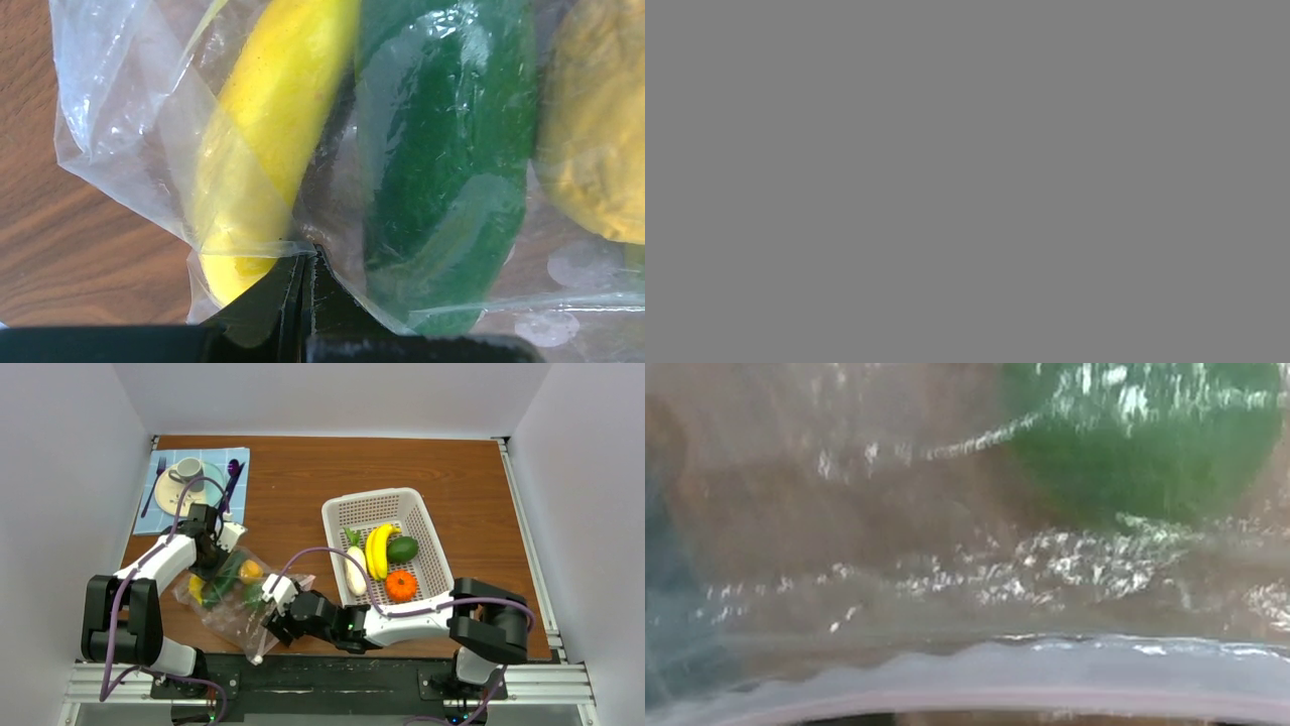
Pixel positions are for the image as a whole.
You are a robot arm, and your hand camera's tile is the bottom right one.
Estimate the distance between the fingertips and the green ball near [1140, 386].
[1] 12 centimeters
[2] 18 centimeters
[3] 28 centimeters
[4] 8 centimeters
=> [4]
